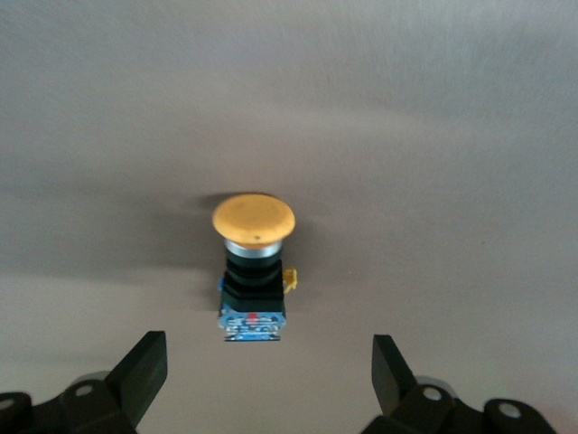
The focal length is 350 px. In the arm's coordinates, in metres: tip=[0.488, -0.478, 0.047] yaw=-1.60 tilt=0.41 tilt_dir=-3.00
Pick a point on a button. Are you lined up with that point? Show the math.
Button: at (254, 272)
Going straight down, the gripper lands at: (268, 312)
Gap right in the picture ~ -0.006 m
Gap up in the picture ~ 0.026 m
Picture right, in the arm's axes = (cos(yaw), sin(yaw)) = (cos(-1.60), sin(-1.60)) = (-0.029, -1.000)
Picture up, in the arm's axes = (-sin(yaw), cos(yaw)) = (1.000, -0.029)
Move = gap right * picture right + gap up * picture up = -0.006 * (-0.029, -1.000) + 0.026 * (1.000, -0.029) = (0.026, 0.005) m
New position = tip + move = (0.488, -0.478) + (0.026, 0.005) = (0.514, -0.473) m
Distance to move = sqrt(0.026**2 + 0.005**2) = 0.026 m
Lined up (within 0.02 m)? 0.026 >= 0.02, so no
